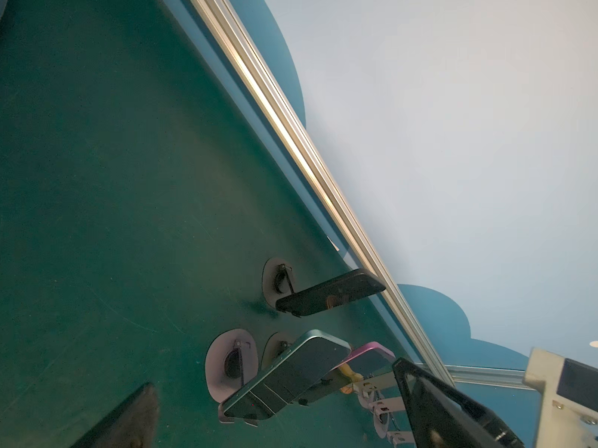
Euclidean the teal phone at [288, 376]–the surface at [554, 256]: 50 centimeters.
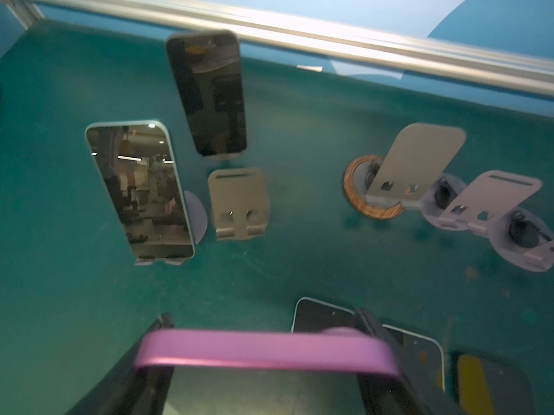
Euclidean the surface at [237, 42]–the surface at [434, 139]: 21 centimeters.
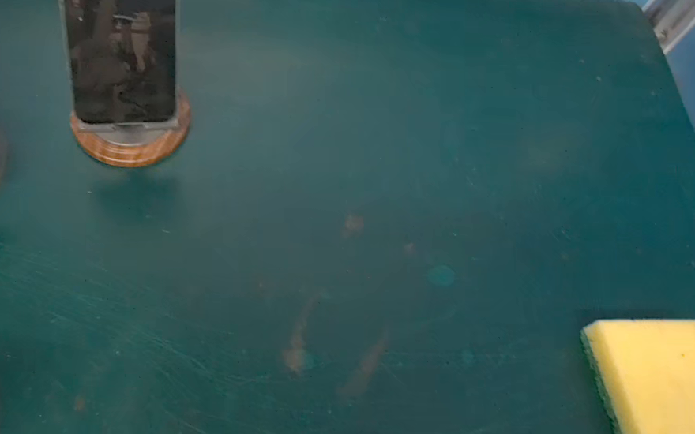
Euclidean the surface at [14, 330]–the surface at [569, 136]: 45 centimeters.
